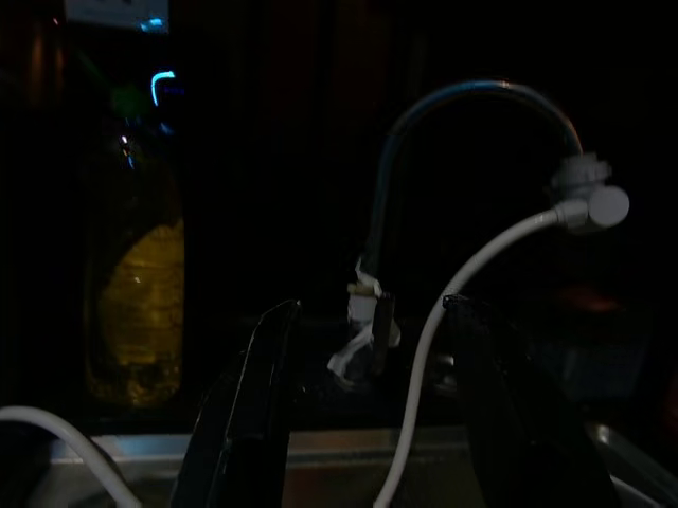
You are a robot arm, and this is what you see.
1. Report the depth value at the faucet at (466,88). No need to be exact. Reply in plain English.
The picture puts the faucet at (466,88) at a depth of 333 mm.
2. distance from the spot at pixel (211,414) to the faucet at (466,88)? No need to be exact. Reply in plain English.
The distance from the spot at pixel (211,414) to the faucet at (466,88) is 328 mm.
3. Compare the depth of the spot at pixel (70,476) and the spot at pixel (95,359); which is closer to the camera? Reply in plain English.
From the camera's viewpoint, the closer of the spot at pixel (70,476) and the spot at pixel (95,359) is the spot at pixel (70,476).
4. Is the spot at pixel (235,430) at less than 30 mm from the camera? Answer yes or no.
No.
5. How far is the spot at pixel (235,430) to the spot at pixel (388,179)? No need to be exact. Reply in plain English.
distance from the spot at pixel (235,430) to the spot at pixel (388,179) is roughly 315 mm
